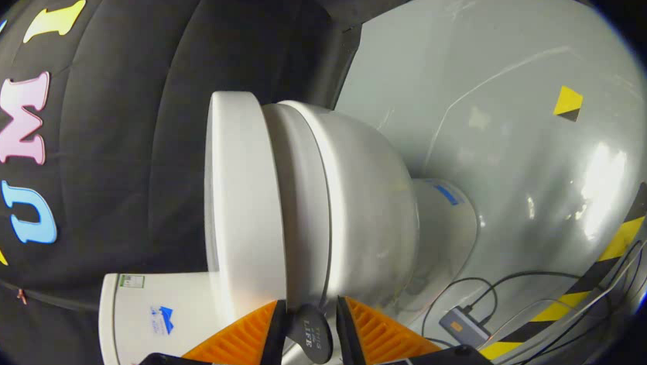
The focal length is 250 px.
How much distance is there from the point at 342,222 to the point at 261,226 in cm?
4.7

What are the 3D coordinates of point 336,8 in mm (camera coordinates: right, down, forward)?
(62, -763, 749)

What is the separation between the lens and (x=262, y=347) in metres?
0.080

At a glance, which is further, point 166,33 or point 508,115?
point 166,33

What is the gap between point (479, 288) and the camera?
346mm

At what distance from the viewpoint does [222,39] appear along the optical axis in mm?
616

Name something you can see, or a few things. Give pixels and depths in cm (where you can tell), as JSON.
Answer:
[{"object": "small box", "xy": [463, 328], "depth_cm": 32.0}, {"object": "small dark round tag", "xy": [310, 332]}]

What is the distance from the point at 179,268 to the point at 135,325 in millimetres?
698

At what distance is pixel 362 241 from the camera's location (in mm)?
152

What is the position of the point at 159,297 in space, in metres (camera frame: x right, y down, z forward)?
(-0.324, 0.258, 0.376)

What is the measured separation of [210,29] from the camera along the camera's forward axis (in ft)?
1.884

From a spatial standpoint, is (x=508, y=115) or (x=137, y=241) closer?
(x=508, y=115)

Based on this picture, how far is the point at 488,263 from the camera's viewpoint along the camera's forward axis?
36.0 centimetres

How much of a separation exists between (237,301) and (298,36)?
2.935 feet

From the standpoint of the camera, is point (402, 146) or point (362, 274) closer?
point (362, 274)

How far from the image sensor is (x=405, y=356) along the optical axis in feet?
0.229

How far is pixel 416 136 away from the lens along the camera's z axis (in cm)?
55.9

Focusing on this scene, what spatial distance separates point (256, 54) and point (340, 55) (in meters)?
0.325
